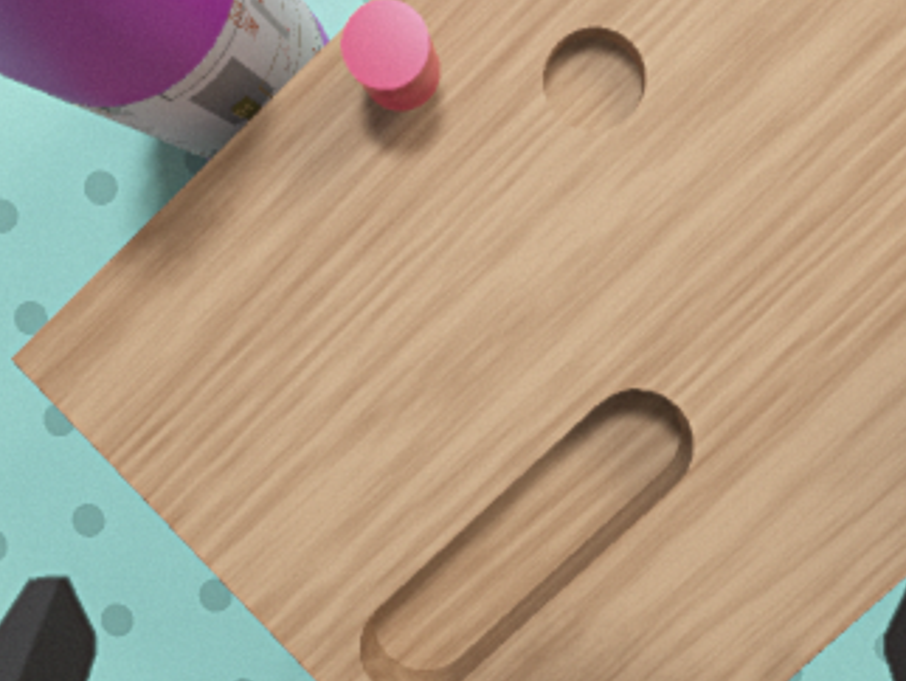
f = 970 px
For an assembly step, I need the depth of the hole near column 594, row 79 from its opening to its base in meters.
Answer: 0.008 meters
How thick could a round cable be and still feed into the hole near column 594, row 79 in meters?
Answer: 0.021 meters
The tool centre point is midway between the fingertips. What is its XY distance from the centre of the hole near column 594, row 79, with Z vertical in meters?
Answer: 0.083 meters
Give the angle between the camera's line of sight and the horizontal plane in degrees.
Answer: 84°
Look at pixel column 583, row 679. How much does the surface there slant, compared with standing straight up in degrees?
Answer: 90°
